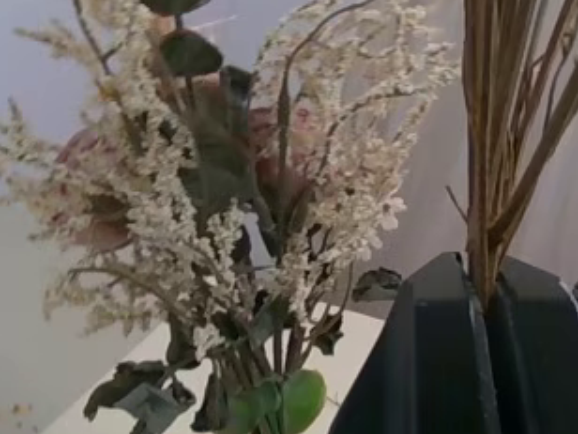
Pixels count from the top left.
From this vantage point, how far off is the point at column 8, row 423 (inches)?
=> 19.1 inches
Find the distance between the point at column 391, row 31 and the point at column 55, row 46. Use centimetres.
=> 10.0 centimetres
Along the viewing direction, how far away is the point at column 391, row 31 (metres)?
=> 0.234 metres
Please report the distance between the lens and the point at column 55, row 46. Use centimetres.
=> 21.4 centimetres
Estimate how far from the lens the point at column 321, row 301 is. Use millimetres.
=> 266 millimetres
